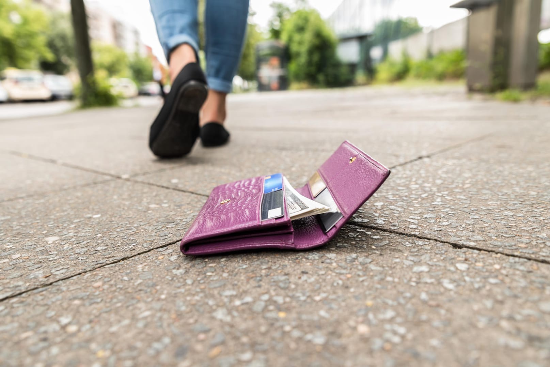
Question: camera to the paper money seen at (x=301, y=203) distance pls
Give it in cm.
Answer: 49.0 cm or so.

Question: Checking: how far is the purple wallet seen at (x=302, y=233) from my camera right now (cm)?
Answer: About 48.8 cm.

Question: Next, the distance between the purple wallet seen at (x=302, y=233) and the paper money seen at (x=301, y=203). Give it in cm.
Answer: They're about 2.5 cm apart.

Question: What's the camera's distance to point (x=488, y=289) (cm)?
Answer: Maybe 41.8 cm.

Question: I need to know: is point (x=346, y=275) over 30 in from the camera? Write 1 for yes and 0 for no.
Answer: 0

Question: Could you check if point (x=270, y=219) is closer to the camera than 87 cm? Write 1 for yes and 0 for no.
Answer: 1

